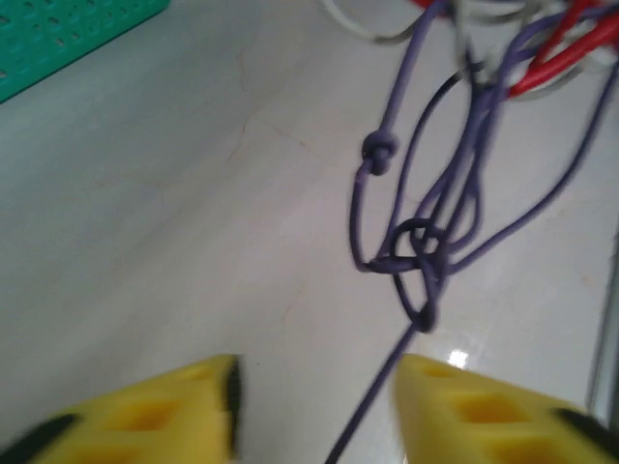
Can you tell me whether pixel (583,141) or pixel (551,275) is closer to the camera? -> pixel (551,275)
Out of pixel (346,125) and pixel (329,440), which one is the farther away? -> pixel (346,125)
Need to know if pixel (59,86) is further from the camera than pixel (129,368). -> Yep.
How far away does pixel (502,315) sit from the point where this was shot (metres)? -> 0.195
